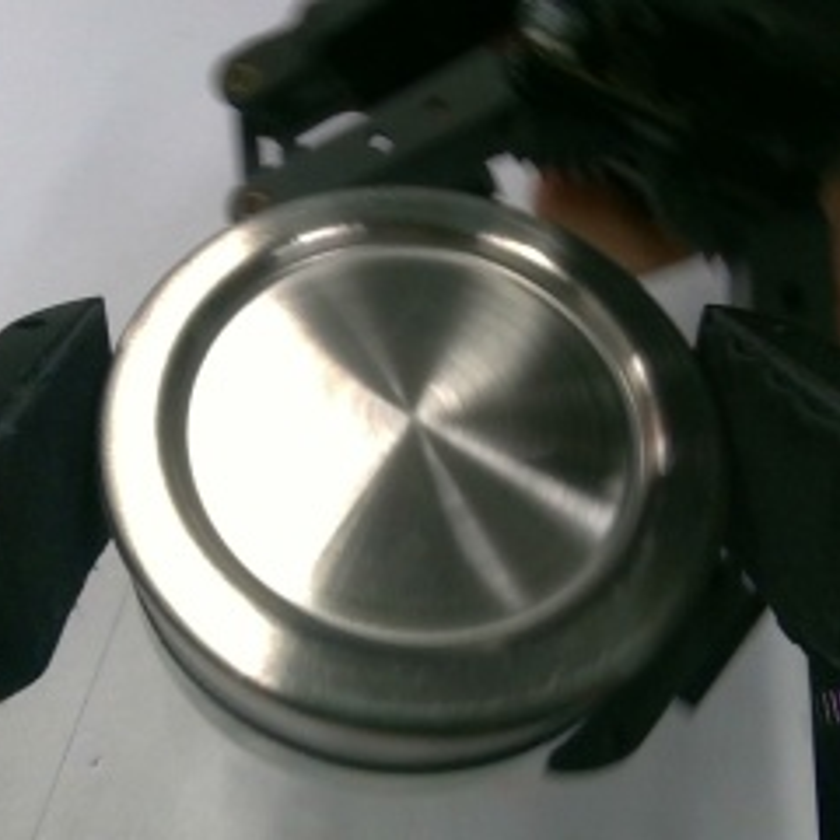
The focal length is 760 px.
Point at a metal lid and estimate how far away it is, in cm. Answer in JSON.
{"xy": [411, 463], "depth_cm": 8.5}
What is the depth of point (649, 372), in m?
0.090
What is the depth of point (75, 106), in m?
0.318
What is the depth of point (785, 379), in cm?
8.2
